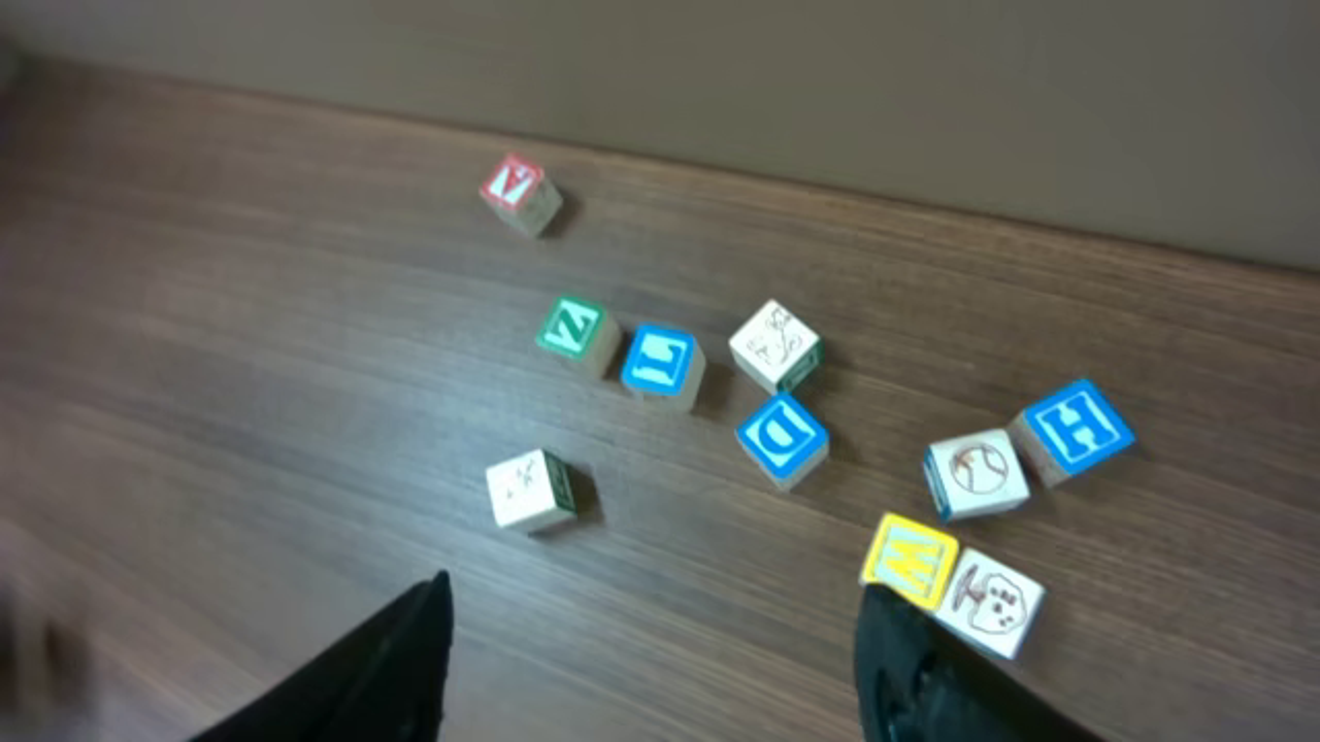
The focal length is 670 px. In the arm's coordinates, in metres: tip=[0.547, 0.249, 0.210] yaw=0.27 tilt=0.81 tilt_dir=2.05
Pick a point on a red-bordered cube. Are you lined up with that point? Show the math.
Red-bordered cube: pixel (524, 198)
Going straight down, the gripper lands at: (762, 620)
Error right in the picture ≈ -0.119 m
Error up in the picture ≈ 0.221 m
Picture right, in the arm's axes = (cos(yaw), sin(yaw)) = (cos(0.27), sin(0.27)) = (0.964, 0.267)
Picture up, in the arm's axes = (-sin(yaw), cos(yaw)) = (-0.267, 0.964)
Move = error right * picture right + error up * picture up = -0.119 * (0.964, 0.267) + 0.221 * (-0.267, 0.964) = (-0.174, 0.181) m
Target = tip + move = (0.547, 0.249) + (-0.174, 0.181) = (0.373, 0.430) m
Distance to move = sqrt((-0.174)^2 + 0.181^2) = 0.251 m
Lined up (within 0.02 m)? 0.251 >= 0.02, so no
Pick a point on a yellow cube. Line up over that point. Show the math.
Yellow cube: pixel (914, 553)
Going straight down, the gripper lands at: (762, 620)
Error right in the picture ≈ 0.063 m
Error up in the picture ≈ 0.025 m
Picture right, in the arm's axes = (cos(yaw), sin(yaw)) = (cos(0.27), sin(0.27)) = (0.964, 0.267)
Picture up, in the arm's axes = (-sin(yaw), cos(yaw)) = (-0.267, 0.964)
Move = error right * picture right + error up * picture up = 0.063 * (0.964, 0.267) + 0.025 * (-0.267, 0.964) = (0.054, 0.041) m
Target = tip + move = (0.547, 0.249) + (0.054, 0.041) = (0.601, 0.290) m
Distance to move = sqrt(0.054^2 + 0.041^2) = 0.068 m
Lined up already (within 0.02 m)? 0.068 >= 0.02, so no
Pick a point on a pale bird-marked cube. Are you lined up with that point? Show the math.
Pale bird-marked cube: pixel (772, 343)
Going straight down, the gripper lands at: (762, 620)
Error right in the picture ≈ 0.012 m
Error up in the picture ≈ 0.119 m
Picture right, in the arm's axes = (cos(yaw), sin(yaw)) = (cos(0.27), sin(0.27)) = (0.964, 0.267)
Picture up, in the arm's axes = (-sin(yaw), cos(yaw)) = (-0.267, 0.964)
Move = error right * picture right + error up * picture up = 0.012 * (0.964, 0.267) + 0.119 * (-0.267, 0.964) = (-0.020, 0.118) m
Target = tip + move = (0.547, 0.249) + (-0.020, 0.118) = (0.527, 0.367) m
Distance to move = sqrt((-0.020)^2 + 0.118^2) = 0.120 m
Lined up (within 0.02 m)? 0.120 >= 0.02, so no
